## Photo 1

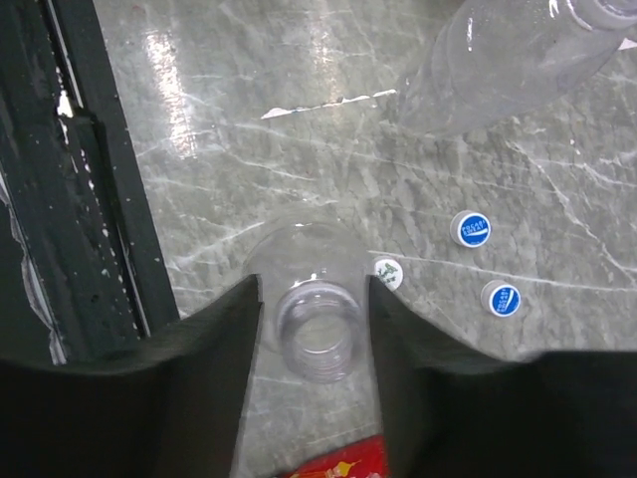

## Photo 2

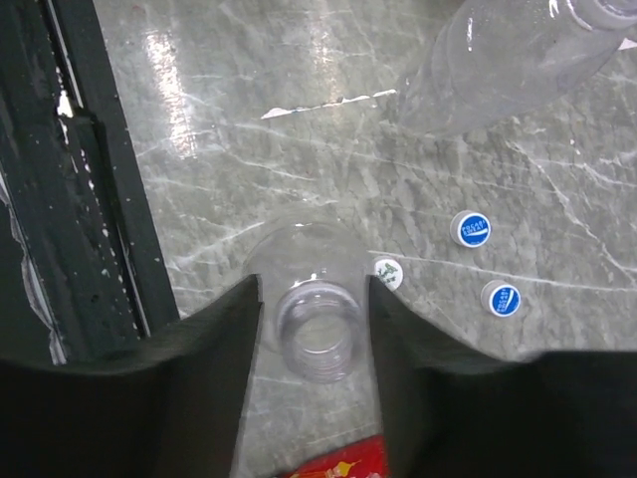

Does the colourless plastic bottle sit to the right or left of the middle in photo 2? right
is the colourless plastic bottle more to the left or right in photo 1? right
